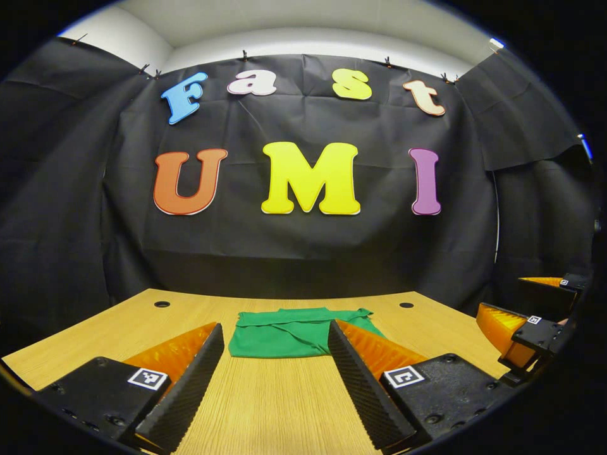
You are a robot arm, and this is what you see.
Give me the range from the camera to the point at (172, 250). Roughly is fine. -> Roughly 64 centimeters
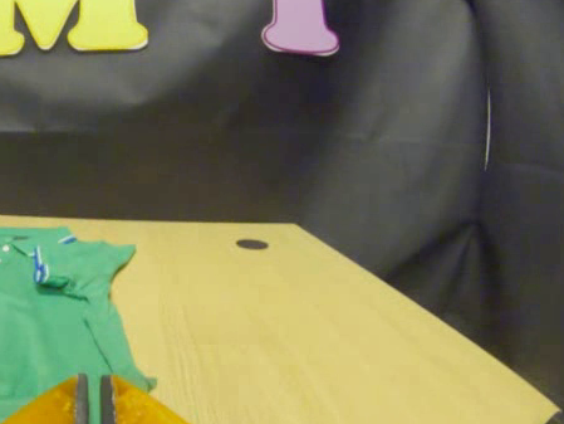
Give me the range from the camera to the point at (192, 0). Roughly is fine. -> Roughly 63 centimeters
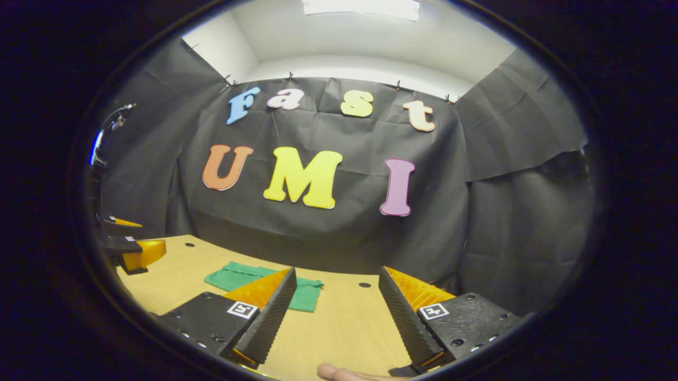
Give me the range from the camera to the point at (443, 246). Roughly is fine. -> Roughly 70 centimeters
